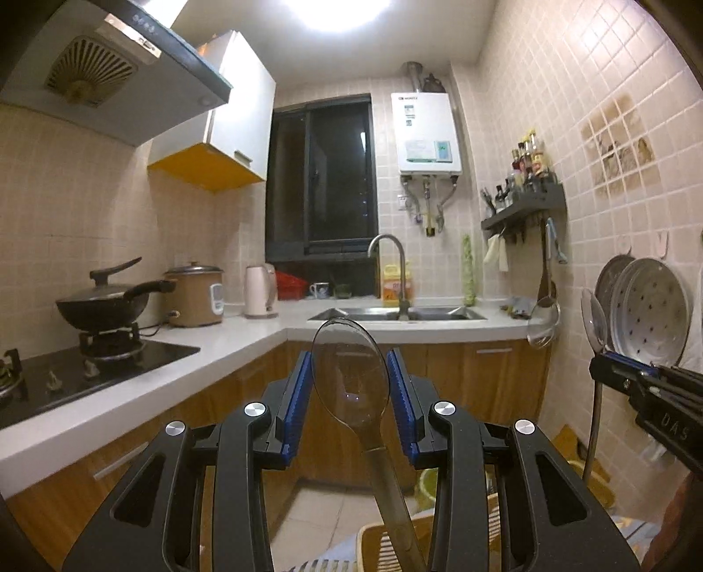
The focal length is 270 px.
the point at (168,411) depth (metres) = 0.41
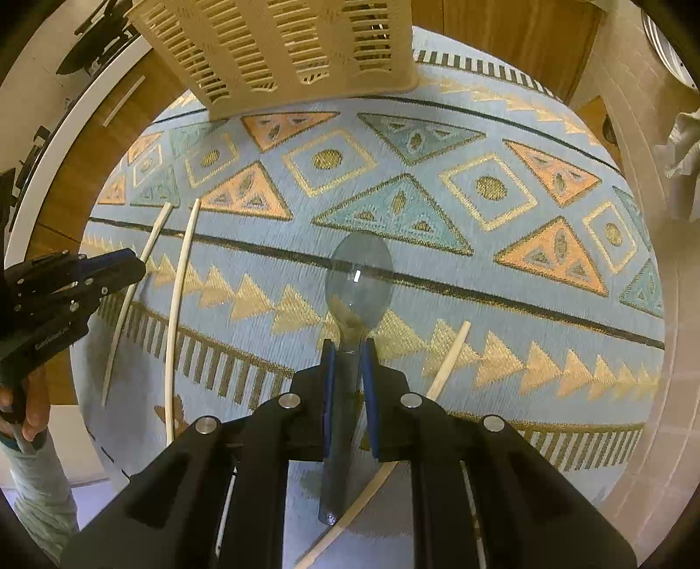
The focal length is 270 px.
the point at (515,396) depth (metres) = 0.11
